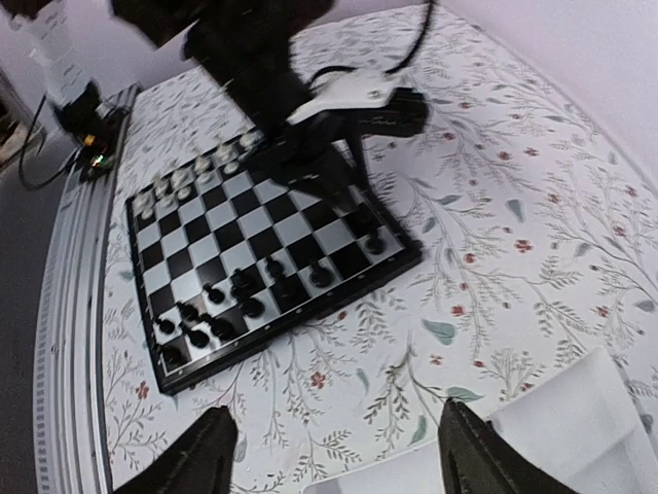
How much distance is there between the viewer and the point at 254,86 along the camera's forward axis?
0.776ft

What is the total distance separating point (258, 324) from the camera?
304mm

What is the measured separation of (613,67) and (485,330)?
40.7 centimetres

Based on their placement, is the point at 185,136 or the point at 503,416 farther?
the point at 185,136

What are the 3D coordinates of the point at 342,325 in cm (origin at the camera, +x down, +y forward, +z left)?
(7.3, 30.9, -1.1)

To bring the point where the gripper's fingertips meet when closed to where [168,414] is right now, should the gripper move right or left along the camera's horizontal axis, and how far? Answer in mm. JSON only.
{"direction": "left", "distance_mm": 49}

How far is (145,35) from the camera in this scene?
0.678 ft

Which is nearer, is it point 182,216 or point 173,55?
point 182,216

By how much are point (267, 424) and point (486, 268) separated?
246 mm

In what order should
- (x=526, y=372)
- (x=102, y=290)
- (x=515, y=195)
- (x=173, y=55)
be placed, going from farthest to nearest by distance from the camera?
(x=173, y=55) → (x=102, y=290) → (x=515, y=195) → (x=526, y=372)

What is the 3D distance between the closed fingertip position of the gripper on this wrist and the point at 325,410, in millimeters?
198

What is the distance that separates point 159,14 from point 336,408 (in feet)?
1.085

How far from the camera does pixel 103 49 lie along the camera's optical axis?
0.584 meters

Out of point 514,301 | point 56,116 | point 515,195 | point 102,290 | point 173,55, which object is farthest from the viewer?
point 173,55

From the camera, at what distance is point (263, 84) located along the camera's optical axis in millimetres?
236

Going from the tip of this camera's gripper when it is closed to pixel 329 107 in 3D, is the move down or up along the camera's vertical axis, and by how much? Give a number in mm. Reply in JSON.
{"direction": "up", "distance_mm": 148}

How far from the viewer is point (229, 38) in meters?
0.208

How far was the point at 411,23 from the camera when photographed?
59.7 centimetres

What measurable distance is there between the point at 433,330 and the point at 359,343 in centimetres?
6.6

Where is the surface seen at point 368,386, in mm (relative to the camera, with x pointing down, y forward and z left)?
(119, 277, -32)

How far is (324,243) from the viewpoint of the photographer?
33.8 cm

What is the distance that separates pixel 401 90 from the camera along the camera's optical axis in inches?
8.51

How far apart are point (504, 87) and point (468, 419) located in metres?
0.519

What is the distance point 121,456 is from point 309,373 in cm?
24.0

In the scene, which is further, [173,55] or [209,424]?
[173,55]

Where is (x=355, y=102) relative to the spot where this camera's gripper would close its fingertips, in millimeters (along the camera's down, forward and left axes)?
(-146, 126, -15)

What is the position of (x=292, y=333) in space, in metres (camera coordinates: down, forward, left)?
(0.082, 0.313, 0.035)
